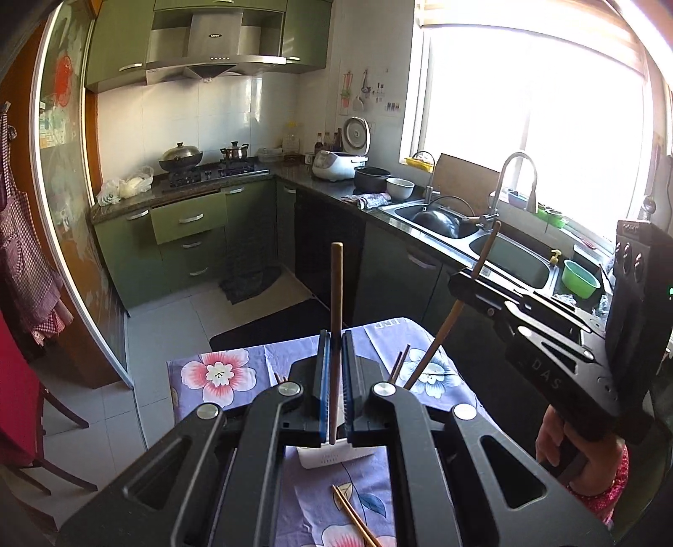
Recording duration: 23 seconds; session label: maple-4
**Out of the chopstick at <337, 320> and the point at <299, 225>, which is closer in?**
the chopstick at <337, 320>

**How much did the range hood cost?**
Can't tell from the photo

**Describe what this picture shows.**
A kitchen with green cabinets, a sink under a bright window, and black grippers holding wooden sticks over a table with a floral cloth.

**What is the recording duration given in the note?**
23 seconds

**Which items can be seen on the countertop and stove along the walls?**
Pots, a rice cooker, bottles, bowls and a plastic bag

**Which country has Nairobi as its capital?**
Kenya

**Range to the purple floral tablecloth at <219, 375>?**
~1.6 ft

